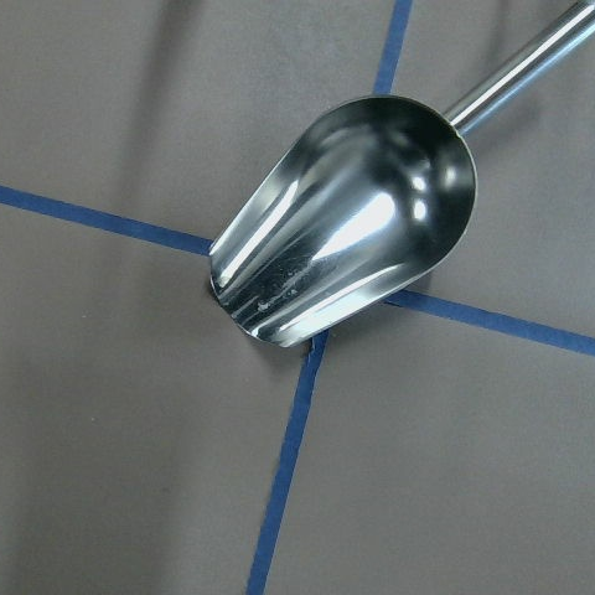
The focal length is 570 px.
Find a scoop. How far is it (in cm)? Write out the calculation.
Location: (365, 205)
Edge pixels: (347, 103), (471, 211)
Apparent span = √((471 - 347)² + (211 - 103)²) = 164 px
Physical span ≈ 8.4 cm
Distance from the camera = focal length · physical span / apparent span = 570 · 8.4 / 164 = 29.2 cm
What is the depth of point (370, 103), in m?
0.292
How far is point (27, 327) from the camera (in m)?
0.330
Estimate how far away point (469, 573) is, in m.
0.317
